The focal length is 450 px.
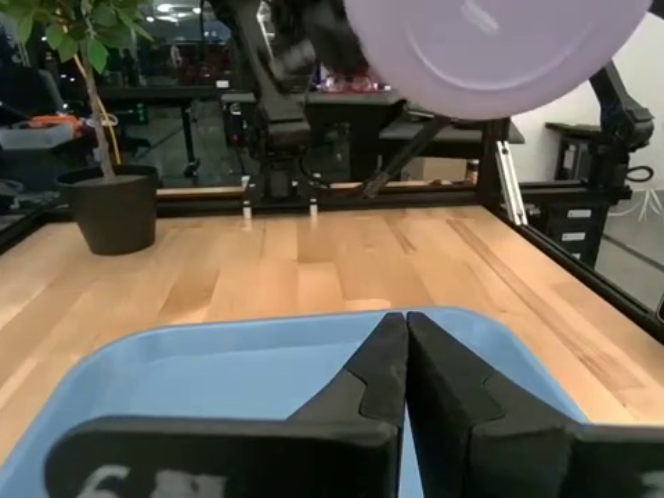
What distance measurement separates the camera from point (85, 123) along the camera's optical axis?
2.823 meters

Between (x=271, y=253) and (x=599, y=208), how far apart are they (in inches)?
24.90

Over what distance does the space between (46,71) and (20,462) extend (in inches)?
139.37

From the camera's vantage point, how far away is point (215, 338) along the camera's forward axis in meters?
0.392

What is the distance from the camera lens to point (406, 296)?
0.499 metres

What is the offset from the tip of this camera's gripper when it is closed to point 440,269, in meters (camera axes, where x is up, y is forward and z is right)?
(-0.005, 0.456, 0.122)

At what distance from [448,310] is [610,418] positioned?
0.499 feet

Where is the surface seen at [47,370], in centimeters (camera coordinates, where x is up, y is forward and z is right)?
(-10.2, 39.0, -23.9)

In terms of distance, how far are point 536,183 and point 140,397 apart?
78.0cm

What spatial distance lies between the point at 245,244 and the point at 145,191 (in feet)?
0.490

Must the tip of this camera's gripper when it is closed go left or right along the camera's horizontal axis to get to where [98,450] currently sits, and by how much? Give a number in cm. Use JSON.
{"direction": "left", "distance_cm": 3.6}

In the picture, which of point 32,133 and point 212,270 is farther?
point 32,133

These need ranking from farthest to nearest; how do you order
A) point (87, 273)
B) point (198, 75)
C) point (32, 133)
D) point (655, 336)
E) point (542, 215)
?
point (198, 75)
point (32, 133)
point (542, 215)
point (87, 273)
point (655, 336)

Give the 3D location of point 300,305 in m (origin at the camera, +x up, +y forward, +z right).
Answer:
(-0.061, 0.488, -0.033)

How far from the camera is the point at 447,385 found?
6.9 centimetres

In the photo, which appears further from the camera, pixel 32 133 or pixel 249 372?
pixel 32 133

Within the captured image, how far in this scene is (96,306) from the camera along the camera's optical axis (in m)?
0.492

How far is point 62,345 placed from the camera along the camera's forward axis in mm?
425

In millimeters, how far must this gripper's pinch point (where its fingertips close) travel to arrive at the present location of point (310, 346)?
298

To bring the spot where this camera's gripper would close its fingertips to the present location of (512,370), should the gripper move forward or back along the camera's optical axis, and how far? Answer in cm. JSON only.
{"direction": "forward", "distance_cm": 23.8}

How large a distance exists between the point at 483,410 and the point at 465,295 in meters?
0.460

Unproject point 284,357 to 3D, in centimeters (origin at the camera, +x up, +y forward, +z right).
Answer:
(-9.2, 38.2, -4.0)

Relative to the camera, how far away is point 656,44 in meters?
2.739

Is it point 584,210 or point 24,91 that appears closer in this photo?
point 584,210

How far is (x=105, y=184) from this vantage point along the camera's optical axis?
58.5 centimetres

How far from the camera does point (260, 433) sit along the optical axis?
3.5 cm

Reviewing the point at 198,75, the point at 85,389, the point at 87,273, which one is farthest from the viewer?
the point at 198,75
